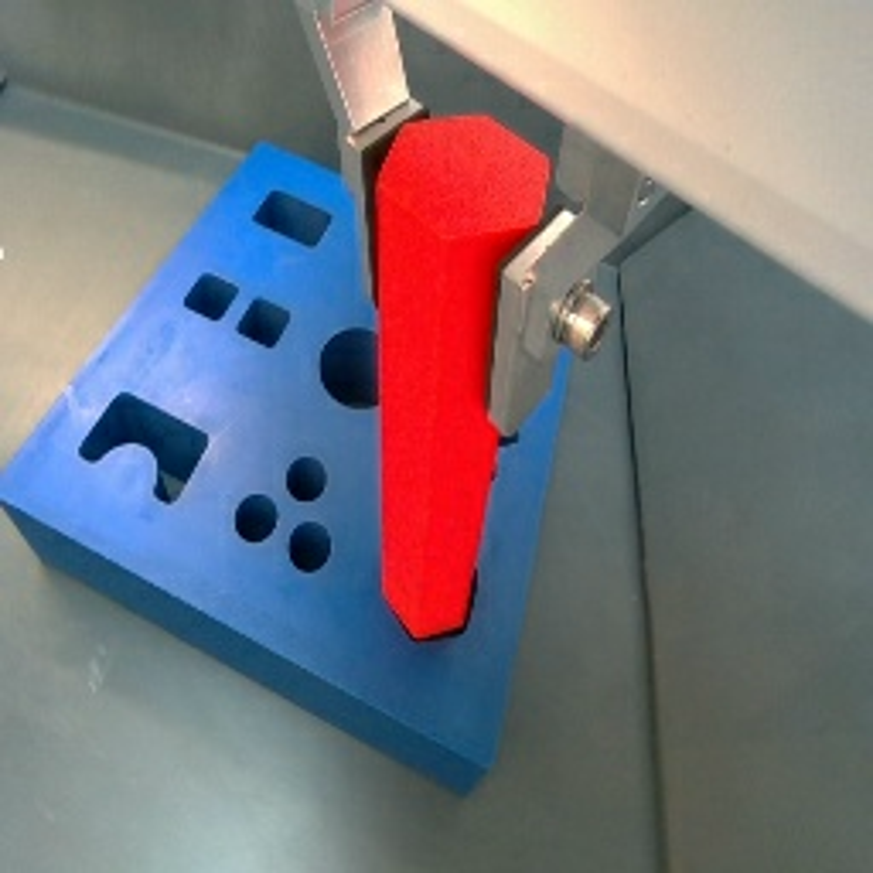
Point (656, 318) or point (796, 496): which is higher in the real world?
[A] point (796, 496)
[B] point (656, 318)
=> A
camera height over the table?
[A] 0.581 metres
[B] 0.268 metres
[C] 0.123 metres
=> B
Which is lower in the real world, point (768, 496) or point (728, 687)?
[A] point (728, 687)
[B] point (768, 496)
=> A
